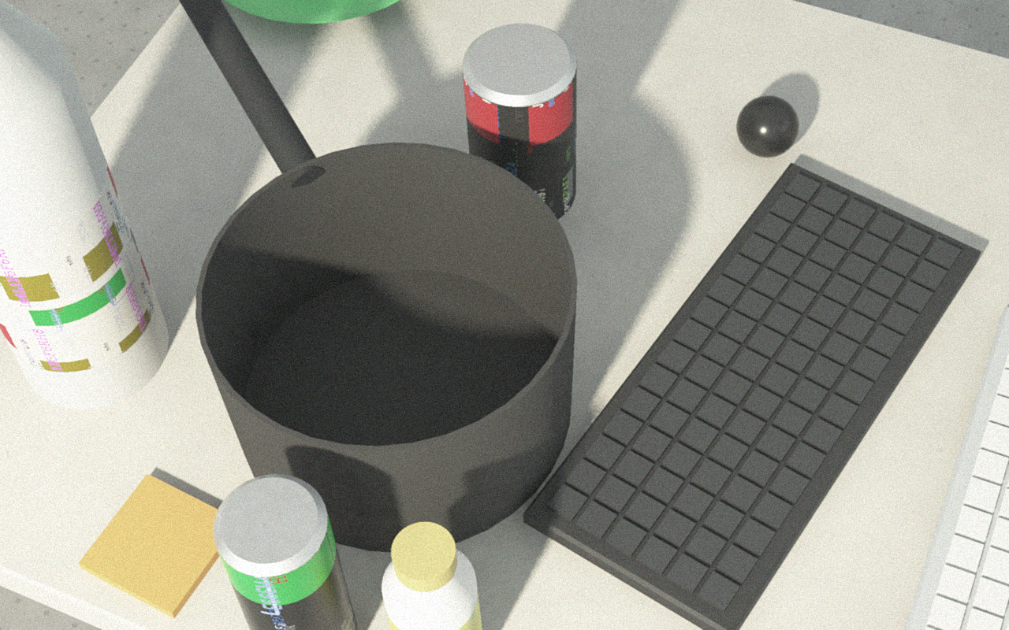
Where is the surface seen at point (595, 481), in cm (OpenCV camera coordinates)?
(5.0, 9.1, 86.3)

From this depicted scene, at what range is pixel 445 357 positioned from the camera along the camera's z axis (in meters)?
0.929

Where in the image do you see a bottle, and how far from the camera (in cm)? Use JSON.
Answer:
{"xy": [430, 582], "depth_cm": 72.4}

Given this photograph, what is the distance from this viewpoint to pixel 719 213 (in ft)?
3.247

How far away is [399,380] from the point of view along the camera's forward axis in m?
0.921

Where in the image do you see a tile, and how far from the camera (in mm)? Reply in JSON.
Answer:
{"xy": [156, 546], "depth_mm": 860}

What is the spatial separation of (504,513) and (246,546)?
189 millimetres

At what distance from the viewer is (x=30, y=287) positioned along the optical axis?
82.3cm

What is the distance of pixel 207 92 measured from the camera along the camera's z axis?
1.066m

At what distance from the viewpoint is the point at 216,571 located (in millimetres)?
858

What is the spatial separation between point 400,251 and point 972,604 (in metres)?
0.384

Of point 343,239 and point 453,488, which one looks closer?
point 453,488

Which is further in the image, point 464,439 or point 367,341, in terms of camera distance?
point 367,341

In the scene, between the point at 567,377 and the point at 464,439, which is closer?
the point at 464,439

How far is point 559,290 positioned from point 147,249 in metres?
0.281

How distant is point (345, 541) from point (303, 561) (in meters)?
0.145

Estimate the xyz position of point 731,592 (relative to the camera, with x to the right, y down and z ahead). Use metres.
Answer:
(0.118, 0.145, 0.822)

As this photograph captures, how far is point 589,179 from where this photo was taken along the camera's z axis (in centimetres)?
100.9

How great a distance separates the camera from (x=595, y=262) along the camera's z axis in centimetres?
97.1
